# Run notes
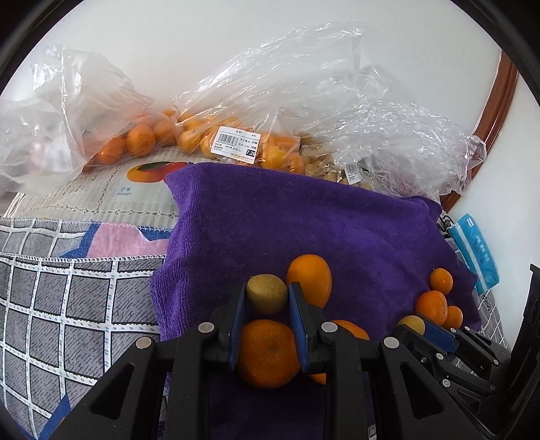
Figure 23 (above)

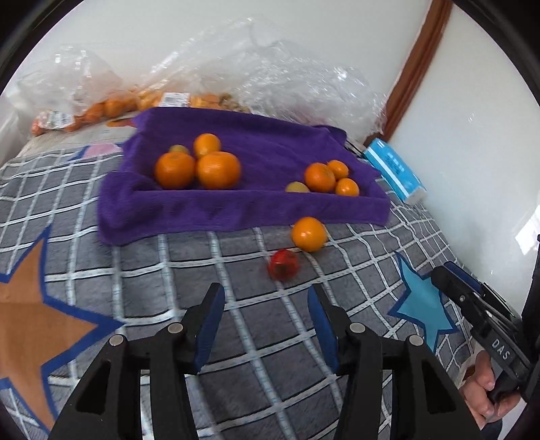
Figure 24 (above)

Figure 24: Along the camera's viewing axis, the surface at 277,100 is 33.4 cm out.
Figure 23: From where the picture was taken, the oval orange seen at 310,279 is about 12.8 cm away.
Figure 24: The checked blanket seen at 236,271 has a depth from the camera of 15.9 cm.
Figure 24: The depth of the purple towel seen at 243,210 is 17.1 cm.
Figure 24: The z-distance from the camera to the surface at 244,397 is 9.6 cm.
